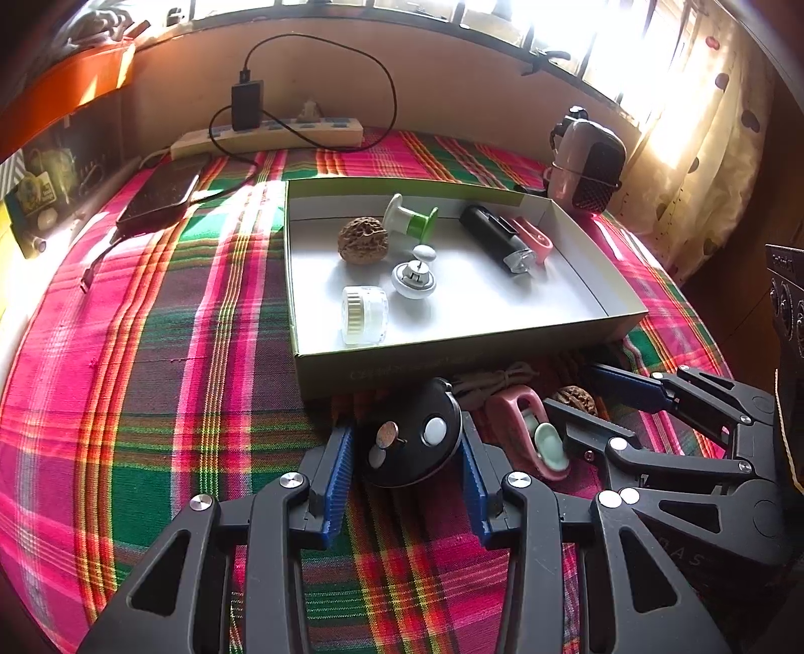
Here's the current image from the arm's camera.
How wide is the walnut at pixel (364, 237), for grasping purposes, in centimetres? It measures about 3.0 centimetres.
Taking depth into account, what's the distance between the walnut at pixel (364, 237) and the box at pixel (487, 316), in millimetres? It's about 87 millimetres.
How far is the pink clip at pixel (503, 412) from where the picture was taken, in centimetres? Looks like 13.0 centimetres.
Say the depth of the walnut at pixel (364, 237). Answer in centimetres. It's roughly 16.9 centimetres from the lens.
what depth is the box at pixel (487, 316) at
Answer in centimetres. The box at pixel (487, 316) sits about 18.5 centimetres away.
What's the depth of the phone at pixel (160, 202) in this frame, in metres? The camera is 0.185 metres from the phone at pixel (160, 202).
